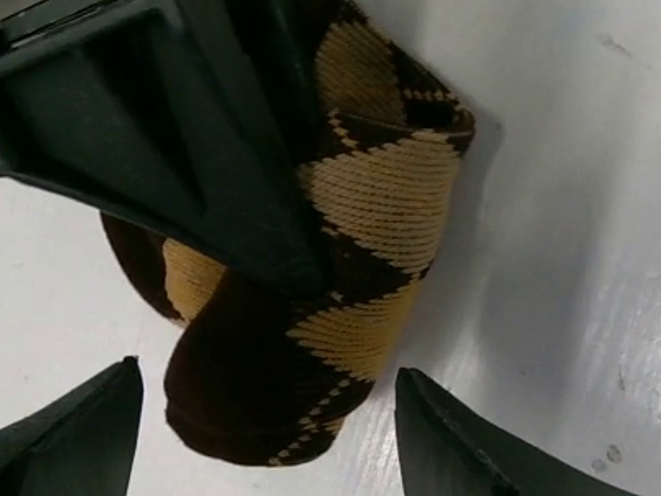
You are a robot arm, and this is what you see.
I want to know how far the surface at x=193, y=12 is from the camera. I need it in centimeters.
12.5 centimeters

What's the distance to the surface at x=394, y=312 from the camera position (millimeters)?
163 millimeters

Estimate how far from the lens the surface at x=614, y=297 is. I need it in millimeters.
173 millimeters

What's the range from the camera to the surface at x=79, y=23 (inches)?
5.0 inches

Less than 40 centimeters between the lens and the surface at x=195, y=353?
yes

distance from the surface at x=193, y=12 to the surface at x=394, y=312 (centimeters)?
8.3 centimeters

